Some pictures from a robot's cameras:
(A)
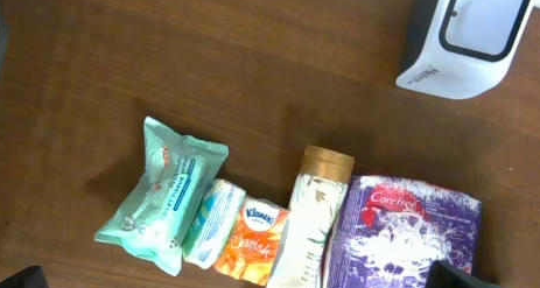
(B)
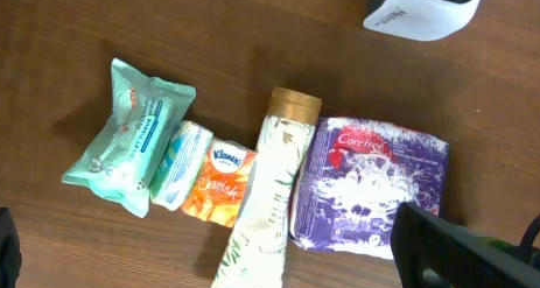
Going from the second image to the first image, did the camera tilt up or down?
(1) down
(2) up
(2)
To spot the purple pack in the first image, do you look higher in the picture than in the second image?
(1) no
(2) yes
(1)
